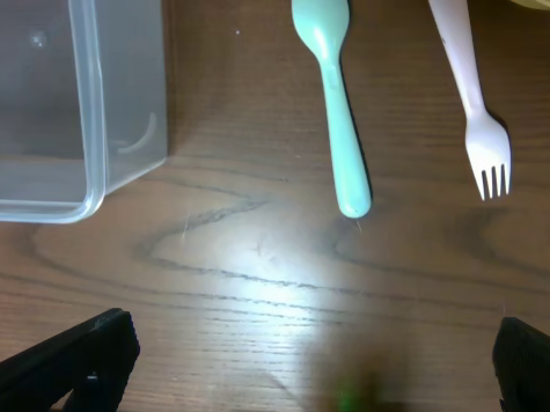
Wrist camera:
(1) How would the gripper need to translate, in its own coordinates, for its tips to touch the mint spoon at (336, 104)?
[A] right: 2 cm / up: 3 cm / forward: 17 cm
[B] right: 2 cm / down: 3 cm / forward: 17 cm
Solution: A
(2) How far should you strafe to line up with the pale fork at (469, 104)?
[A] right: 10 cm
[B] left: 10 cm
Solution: A
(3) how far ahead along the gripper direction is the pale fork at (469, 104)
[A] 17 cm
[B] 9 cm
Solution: A
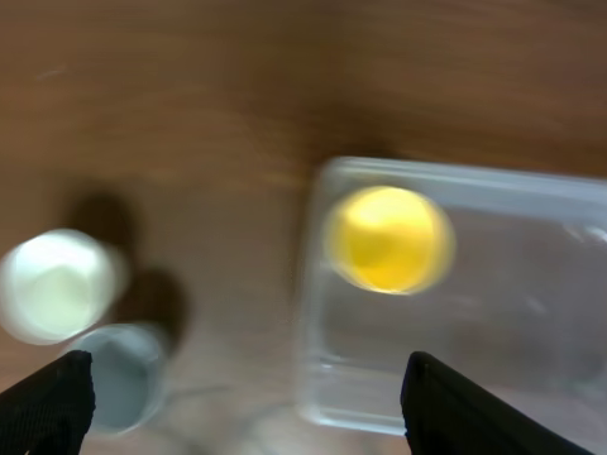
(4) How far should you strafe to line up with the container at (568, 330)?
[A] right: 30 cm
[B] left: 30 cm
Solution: A
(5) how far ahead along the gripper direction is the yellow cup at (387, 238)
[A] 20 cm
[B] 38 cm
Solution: A
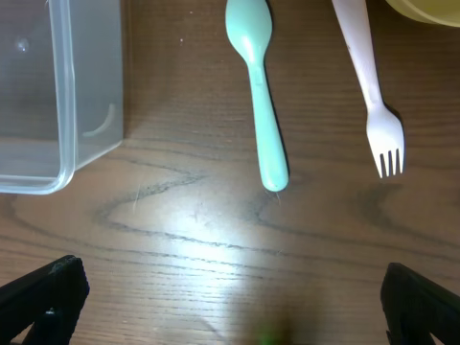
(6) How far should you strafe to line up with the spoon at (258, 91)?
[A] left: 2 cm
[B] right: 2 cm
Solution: B
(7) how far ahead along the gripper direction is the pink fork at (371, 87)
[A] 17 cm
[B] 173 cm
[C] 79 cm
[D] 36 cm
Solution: A
